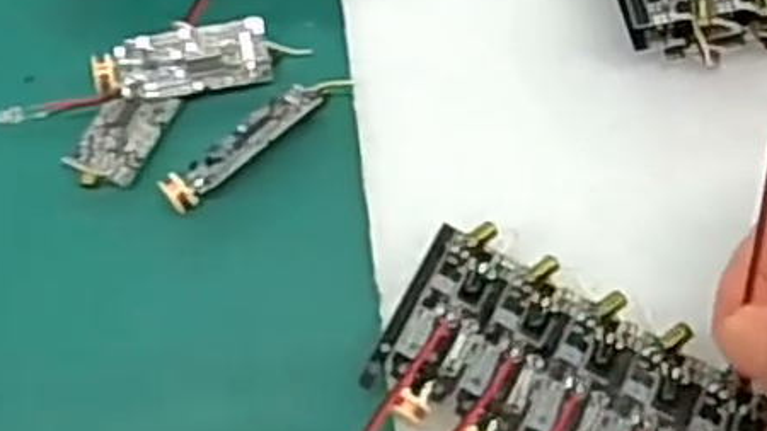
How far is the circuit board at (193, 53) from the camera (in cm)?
27.4
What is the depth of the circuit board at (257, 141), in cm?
27.0
